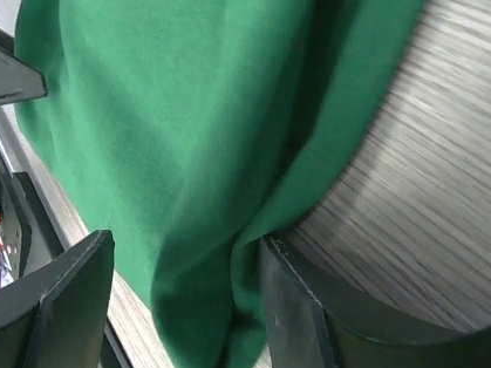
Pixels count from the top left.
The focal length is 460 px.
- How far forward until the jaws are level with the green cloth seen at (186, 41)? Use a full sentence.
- Moving straight along its axis, the tool tip reaches the level of the green cloth seen at (186, 41) after 57 millimetres.
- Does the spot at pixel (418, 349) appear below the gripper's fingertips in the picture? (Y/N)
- Y.
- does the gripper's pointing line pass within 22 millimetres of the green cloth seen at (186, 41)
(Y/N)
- N.
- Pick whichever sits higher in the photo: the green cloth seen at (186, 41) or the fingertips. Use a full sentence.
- The green cloth seen at (186, 41) is higher in the photo.
